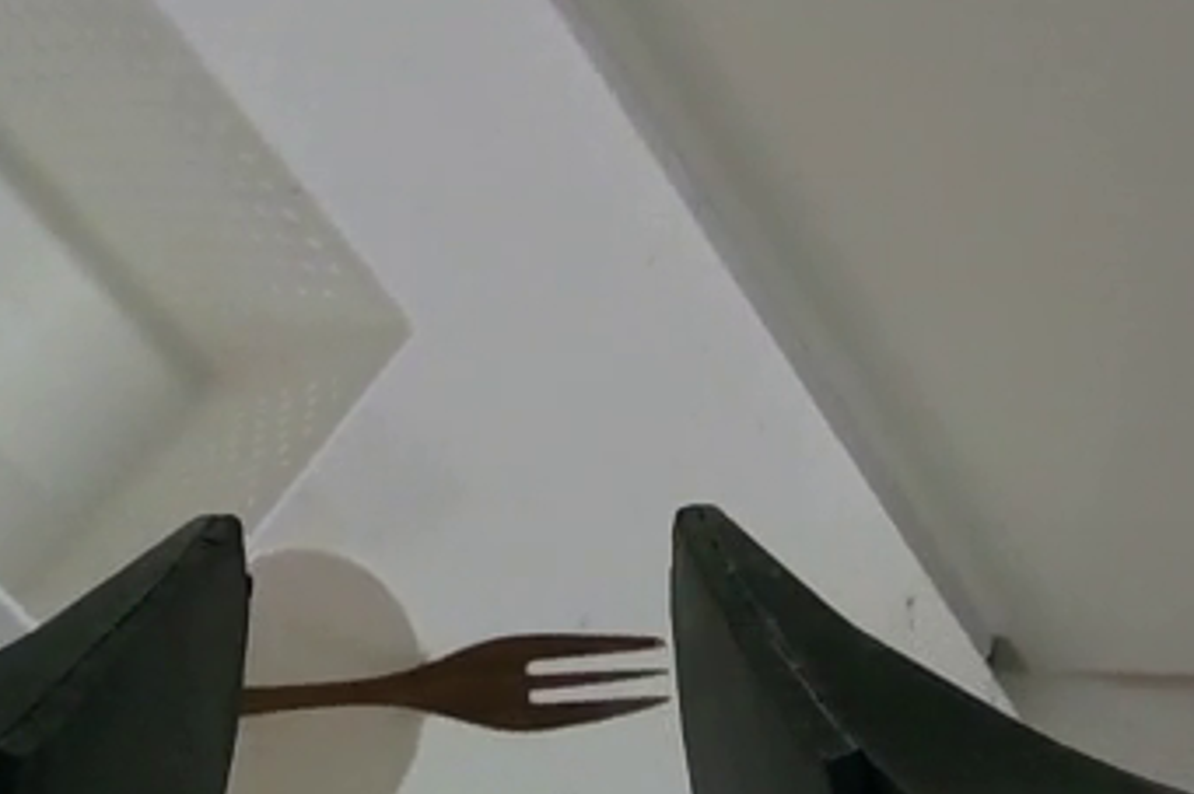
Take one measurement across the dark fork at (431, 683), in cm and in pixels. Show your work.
Real size ≈ 9.0 cm
Endpoints: (292, 683), (635, 683)
Apparent size = 635 − 292 = 343 px
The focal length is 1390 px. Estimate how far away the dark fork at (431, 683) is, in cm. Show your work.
Distance from the camera = focal length × real size ÷ apparent size = 1390 × 9.0 ÷ 343 = 36.5 cm
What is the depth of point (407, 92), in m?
0.485
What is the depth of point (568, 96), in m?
0.540
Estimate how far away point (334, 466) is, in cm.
44.1
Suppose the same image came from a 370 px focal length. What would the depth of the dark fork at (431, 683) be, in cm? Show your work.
Distance from the camera = focal length × real size ÷ apparent size = 370 × 9.0 ÷ 343 = 9.7 cm
